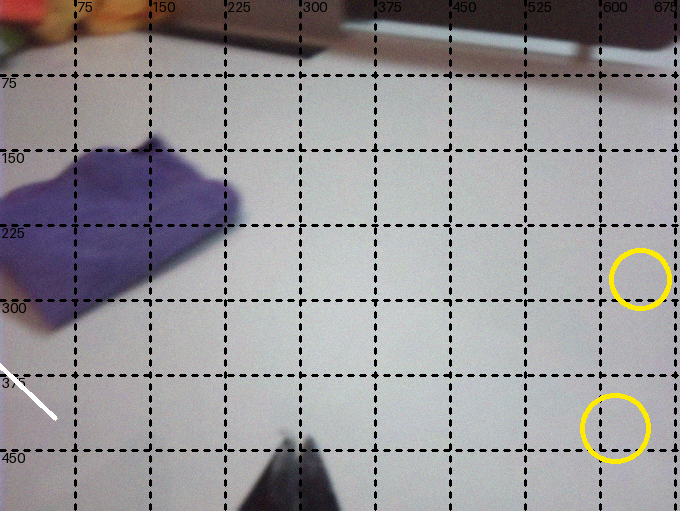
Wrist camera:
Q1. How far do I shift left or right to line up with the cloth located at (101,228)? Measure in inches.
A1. The lateral shift required before the jaws line up with the cloth located at (101,228) is 6.8 inches to the left.

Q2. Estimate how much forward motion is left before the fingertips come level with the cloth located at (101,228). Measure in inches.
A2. Depth-wise, along the approach, the cloth located at (101,228) lies in front of the fingers by 9.5 inches.

